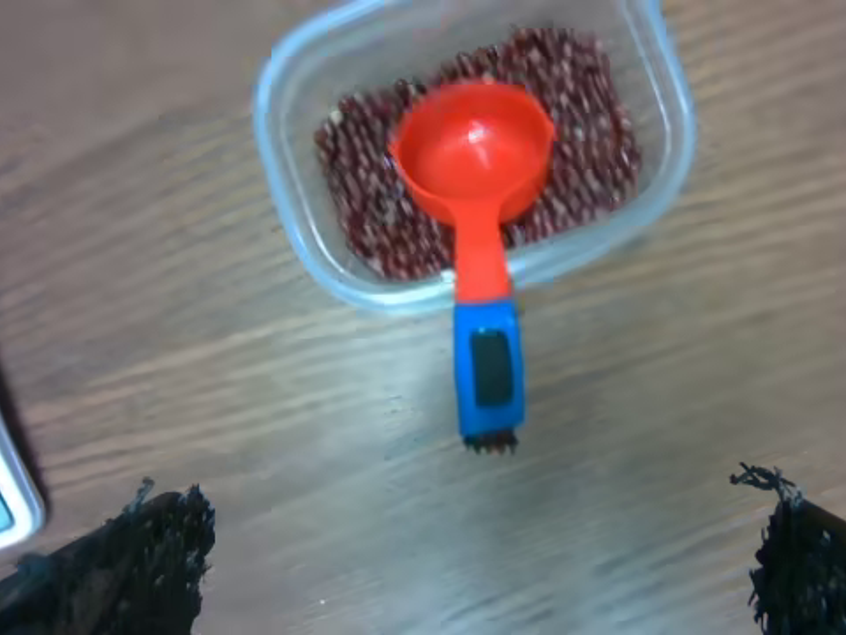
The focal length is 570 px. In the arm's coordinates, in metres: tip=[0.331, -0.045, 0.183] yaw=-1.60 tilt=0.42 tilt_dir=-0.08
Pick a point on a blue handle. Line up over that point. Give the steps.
Blue handle: pixel (487, 332)
Where the gripper would land: (487, 418)
Offset right in the picture ≈ 0.000 m
Offset up in the picture ≈ 0.028 m
Picture right, in the arm's axes = (cos(yaw), sin(yaw)) = (cos(-1.60), sin(-1.60)) = (-0.029, -1.000)
Picture up, in the arm's axes = (-sin(yaw), cos(yaw)) = (1.000, -0.029)
Move = offset right * picture right + offset up * picture up = 0.000 * (-0.029, -1.000) + 0.028 * (1.000, -0.029) = (0.028, -0.001) m
New position = tip + move = (0.331, -0.045) + (0.028, -0.001) = (0.359, -0.046) m
Length of the move = sqrt(0.028^2 + (-0.001)^2) = 0.028 m
Already lined up (within 0.02 m)? 0.028 >= 0.02, so no
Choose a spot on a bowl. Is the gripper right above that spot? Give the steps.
Bowl: pixel (374, 43)
Where the gripper would land: (487, 418)
Offset right in the picture ≈ -0.045 m
Offset up in the picture ≈ 0.141 m
Picture right, in the arm's axes = (cos(yaw), sin(yaw)) = (cos(-1.60), sin(-1.60)) = (-0.029, -1.000)
Picture up, in the arm's axes = (-sin(yaw), cos(yaw)) = (1.000, -0.029)
Move = offset right * picture right + offset up * picture up = -0.045 * (-0.029, -1.000) + 0.141 * (1.000, -0.029) = (0.142, 0.041) m
New position = tip + move = (0.331, -0.045) + (0.142, 0.041) = (0.473, -0.004) m
Length of the move = sqrt(0.142^2 + 0.041^2) = 0.148 m
Lined up (within 0.02 m)? 0.148 >= 0.02, so no
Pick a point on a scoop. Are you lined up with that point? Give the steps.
Scoop: pixel (471, 149)
Where the gripper would land: (487, 418)
Offset right in the picture ≈ -0.007 m
Offset up in the picture ≈ 0.107 m
Picture right, in the arm's axes = (cos(yaw), sin(yaw)) = (cos(-1.60), sin(-1.60)) = (-0.029, -1.000)
Picture up, in the arm's axes = (-sin(yaw), cos(yaw)) = (1.000, -0.029)
Move = offset right * picture right + offset up * picture up = -0.007 * (-0.029, -1.000) + 0.107 * (1.000, -0.029) = (0.107, 0.004) m
New position = tip + move = (0.331, -0.045) + (0.107, 0.004) = (0.438, -0.041) m
Length of the move = sqrt(0.107^2 + 0.004^2) = 0.107 m
Lined up (within 0.02 m)? 0.107 >= 0.02, so no
